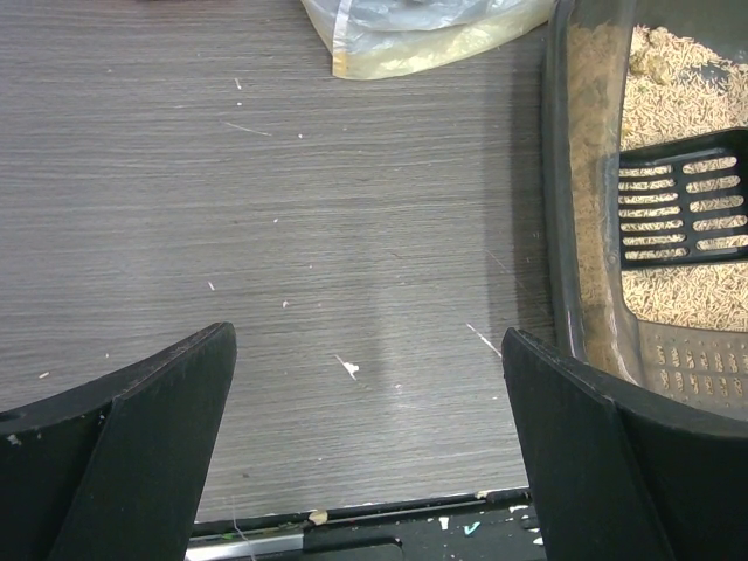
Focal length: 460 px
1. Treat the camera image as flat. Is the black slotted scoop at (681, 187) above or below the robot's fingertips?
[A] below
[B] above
[B]
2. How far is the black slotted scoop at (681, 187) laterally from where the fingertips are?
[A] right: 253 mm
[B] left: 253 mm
[A]
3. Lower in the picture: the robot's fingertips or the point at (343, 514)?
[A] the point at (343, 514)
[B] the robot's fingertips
[A]
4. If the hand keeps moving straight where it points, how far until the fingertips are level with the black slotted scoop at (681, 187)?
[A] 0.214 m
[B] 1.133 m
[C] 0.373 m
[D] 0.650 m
[A]
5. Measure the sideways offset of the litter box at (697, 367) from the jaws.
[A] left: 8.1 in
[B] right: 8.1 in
[B]
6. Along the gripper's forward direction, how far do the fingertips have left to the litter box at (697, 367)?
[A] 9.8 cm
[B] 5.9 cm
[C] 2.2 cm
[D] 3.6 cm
[B]
